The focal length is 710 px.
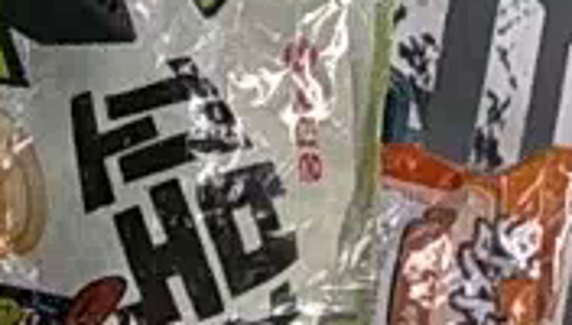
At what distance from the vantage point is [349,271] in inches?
9.58

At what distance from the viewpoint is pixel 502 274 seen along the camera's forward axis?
256 millimetres

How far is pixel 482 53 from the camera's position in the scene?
2.333 meters

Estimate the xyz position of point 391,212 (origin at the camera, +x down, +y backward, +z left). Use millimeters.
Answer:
(19, -260, -40)

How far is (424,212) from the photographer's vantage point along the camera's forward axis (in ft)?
0.855

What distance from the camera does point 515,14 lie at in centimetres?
249.0

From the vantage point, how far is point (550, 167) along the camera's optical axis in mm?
271

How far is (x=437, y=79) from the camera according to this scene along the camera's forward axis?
2.118 metres

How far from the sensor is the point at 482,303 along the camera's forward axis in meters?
0.253

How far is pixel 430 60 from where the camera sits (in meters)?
2.087

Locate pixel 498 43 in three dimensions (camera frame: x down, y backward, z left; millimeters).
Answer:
(-412, -2408, -740)
